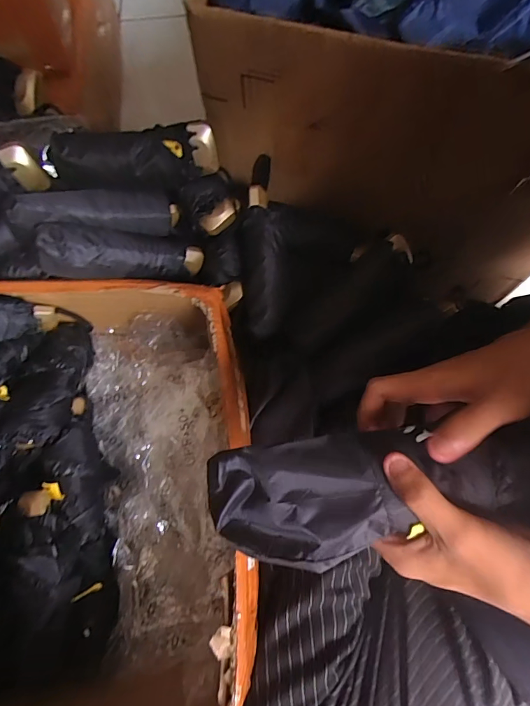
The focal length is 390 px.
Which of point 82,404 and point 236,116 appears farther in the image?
point 82,404

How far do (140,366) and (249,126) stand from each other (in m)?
0.334

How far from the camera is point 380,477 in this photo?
23.5cm

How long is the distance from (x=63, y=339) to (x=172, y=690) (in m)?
0.393

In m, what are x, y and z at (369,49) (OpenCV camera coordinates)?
(0.083, -0.241, 0.313)

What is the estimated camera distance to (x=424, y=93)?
324 millimetres

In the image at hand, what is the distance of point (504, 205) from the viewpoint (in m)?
0.407

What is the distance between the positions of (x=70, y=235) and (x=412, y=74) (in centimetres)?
33.4

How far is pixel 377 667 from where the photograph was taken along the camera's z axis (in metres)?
0.348

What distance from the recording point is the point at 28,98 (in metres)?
0.449

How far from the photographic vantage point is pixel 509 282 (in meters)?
0.533

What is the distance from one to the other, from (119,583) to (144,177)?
1.469ft

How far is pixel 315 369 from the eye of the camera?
1.417 ft

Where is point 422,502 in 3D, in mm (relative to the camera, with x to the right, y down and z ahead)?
(86, 82, 216)

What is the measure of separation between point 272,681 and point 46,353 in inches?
16.46

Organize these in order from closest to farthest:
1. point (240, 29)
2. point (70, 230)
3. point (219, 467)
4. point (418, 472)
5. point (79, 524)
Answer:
point (418, 472) < point (219, 467) < point (240, 29) < point (70, 230) < point (79, 524)

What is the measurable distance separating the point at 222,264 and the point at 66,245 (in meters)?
0.165

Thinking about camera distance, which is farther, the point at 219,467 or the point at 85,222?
the point at 85,222

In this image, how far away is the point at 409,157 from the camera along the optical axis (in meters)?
0.374

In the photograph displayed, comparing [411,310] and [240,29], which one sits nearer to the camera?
[240,29]

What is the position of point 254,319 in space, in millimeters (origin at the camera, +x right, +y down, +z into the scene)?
(-12, -38, 445)

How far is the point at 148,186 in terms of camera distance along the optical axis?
1.403 ft

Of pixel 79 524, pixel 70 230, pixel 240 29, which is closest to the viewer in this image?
pixel 240 29
